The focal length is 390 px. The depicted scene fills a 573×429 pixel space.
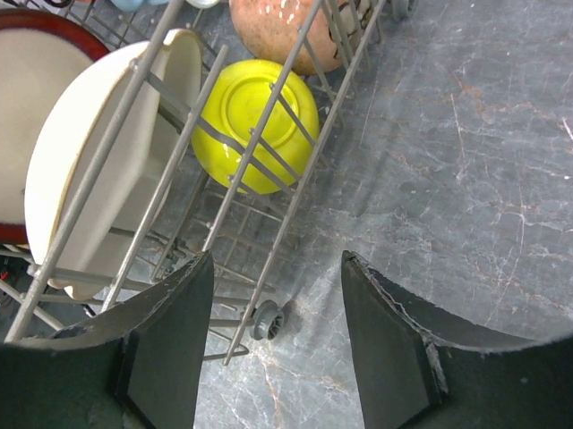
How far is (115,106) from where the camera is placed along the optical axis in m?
0.197

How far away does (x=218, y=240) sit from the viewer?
40.2cm

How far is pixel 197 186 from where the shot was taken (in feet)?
1.376

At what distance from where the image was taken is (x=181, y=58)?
272mm

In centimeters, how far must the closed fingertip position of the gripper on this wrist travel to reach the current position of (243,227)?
25.0

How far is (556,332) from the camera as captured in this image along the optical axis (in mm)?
282

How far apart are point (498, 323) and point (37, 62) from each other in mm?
430

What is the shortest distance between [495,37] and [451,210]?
0.166 m

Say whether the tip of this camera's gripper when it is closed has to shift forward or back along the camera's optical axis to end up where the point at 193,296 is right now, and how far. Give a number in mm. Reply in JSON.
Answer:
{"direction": "back", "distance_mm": 36}

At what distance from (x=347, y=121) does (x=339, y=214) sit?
9.5 cm

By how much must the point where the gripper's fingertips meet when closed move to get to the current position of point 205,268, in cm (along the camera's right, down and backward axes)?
(-2.4, 0.1, 1.9)

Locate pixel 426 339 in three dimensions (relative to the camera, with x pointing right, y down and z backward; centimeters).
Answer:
(2.5, 2.2, -6.8)

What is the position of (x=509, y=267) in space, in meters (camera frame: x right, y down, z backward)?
(0.174, 0.042, -0.303)

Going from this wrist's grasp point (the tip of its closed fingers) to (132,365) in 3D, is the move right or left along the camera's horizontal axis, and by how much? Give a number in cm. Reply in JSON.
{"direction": "left", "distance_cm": 2.3}

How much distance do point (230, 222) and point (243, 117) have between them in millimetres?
142

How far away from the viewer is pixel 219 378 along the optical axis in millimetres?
367

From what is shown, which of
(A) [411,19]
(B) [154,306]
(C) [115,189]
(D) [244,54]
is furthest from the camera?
(D) [244,54]

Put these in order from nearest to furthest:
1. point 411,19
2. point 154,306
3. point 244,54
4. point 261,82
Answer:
point 154,306
point 261,82
point 411,19
point 244,54

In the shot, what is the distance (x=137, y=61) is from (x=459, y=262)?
0.276 meters

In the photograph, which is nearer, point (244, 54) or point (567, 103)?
point (567, 103)

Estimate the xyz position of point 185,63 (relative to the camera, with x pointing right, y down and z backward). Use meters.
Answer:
(-0.075, -0.112, -0.285)

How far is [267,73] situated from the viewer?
0.291 meters

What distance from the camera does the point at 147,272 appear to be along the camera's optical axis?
426 mm

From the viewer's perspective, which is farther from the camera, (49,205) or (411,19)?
(411,19)

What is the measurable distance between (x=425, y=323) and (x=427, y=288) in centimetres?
26.0

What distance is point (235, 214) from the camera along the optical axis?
1.317 feet

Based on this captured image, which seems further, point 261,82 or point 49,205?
point 261,82
